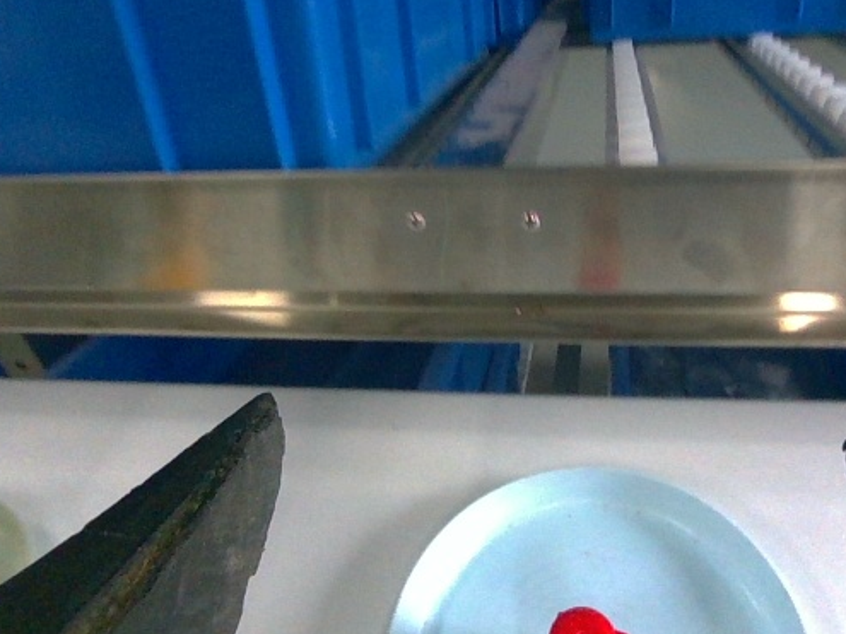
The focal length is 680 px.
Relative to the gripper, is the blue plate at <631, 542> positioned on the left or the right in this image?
right
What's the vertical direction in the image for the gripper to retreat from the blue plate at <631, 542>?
up
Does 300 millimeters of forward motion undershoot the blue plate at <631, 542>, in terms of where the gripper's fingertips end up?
nope
